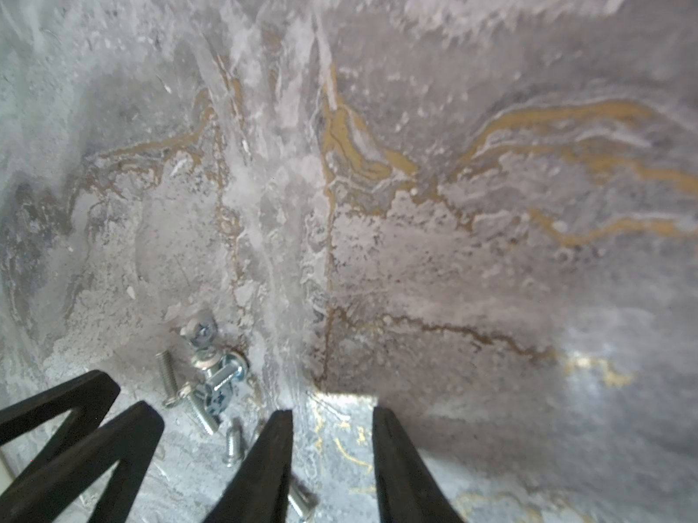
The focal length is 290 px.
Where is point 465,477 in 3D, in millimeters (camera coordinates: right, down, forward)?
(35, 61, 92)

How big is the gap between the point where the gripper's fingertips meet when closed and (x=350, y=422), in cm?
0.9

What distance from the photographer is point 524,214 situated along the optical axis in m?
0.07

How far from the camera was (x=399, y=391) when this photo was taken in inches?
3.67

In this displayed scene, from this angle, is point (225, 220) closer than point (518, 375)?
No

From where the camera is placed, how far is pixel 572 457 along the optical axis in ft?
0.26

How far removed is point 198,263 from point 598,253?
123mm

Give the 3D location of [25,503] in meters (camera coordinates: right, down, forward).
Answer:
(-0.084, 0.059, 0.072)

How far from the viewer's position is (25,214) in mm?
153

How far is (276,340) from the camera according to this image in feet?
0.35

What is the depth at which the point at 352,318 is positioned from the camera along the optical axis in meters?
0.09

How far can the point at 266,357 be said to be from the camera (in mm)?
110

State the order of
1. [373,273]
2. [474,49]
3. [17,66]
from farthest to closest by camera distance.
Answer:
[17,66]
[373,273]
[474,49]

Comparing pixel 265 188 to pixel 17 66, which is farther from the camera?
pixel 17 66

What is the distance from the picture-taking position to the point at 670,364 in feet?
0.22

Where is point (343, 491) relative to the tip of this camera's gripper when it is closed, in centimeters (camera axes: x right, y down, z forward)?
(0.2, 3.2, 1.6)

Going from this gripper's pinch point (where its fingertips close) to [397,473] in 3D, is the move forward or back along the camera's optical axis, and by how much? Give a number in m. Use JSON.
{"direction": "back", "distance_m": 0.029}

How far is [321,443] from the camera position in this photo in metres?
0.11

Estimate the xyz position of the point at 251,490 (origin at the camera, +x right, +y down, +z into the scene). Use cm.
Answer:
(-2.1, 4.5, 6.2)

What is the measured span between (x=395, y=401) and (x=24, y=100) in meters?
0.21

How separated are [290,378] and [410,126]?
0.290 ft

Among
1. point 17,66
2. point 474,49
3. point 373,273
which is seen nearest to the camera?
point 474,49

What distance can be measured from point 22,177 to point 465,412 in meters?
0.23

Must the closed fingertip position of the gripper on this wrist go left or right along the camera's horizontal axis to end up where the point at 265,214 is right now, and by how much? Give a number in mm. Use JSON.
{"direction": "left", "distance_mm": 24}

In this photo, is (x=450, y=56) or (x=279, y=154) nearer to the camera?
(x=450, y=56)

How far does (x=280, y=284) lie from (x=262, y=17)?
0.246ft

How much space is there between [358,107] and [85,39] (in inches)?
4.65
